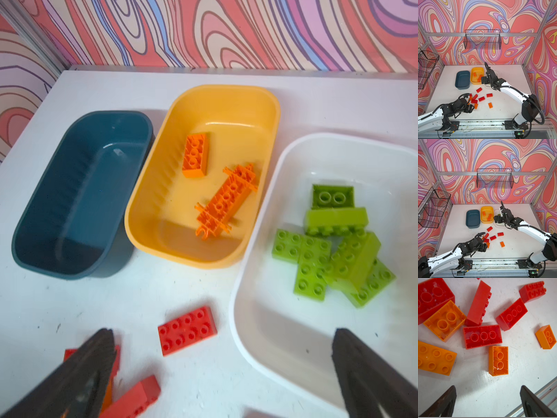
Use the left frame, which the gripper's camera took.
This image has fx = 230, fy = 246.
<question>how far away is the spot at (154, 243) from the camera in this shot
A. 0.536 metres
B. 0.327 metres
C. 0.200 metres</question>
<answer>B. 0.327 metres</answer>
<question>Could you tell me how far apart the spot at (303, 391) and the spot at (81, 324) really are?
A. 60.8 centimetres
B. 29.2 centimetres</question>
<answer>B. 29.2 centimetres</answer>
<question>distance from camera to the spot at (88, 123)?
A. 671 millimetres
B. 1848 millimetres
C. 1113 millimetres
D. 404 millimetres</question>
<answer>D. 404 millimetres</answer>
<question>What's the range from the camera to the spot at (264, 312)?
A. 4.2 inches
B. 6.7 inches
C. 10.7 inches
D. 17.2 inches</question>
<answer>C. 10.7 inches</answer>
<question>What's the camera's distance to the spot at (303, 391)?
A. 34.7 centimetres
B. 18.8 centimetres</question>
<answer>B. 18.8 centimetres</answer>
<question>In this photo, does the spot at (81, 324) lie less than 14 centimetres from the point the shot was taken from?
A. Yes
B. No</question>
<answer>B. No</answer>
